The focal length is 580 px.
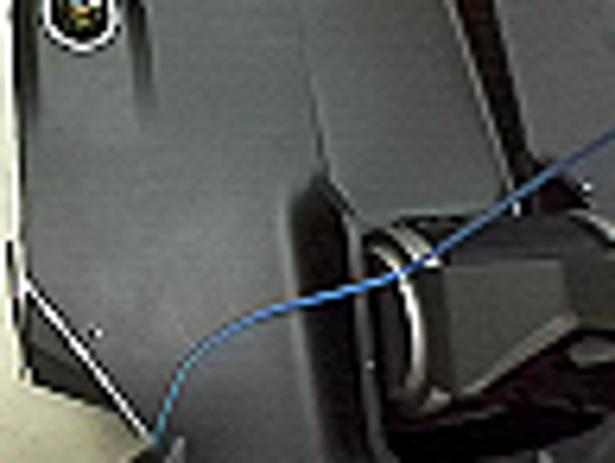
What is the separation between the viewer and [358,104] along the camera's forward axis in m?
0.498

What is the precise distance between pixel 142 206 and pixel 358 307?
169mm

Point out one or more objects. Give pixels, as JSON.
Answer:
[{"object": "thin blue wire", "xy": [364, 282]}]

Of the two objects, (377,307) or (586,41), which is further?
(586,41)

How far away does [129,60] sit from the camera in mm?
420

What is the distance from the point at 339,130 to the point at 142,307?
21.8 centimetres

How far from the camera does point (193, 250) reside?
0.412 m

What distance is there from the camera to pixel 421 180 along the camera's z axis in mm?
511

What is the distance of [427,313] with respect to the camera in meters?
0.369

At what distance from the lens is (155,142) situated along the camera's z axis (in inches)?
16.47

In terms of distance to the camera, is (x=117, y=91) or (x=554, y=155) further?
(x=554, y=155)

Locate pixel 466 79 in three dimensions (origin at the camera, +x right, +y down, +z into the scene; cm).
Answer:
(14.6, -14.2, 54.8)

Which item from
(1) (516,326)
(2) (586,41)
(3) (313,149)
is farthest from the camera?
(2) (586,41)

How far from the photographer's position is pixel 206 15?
443 millimetres

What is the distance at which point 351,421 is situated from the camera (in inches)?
16.39

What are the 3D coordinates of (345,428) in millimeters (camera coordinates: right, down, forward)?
(26, 140, 415)

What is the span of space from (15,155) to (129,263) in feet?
0.365

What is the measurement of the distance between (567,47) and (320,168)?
0.934 feet
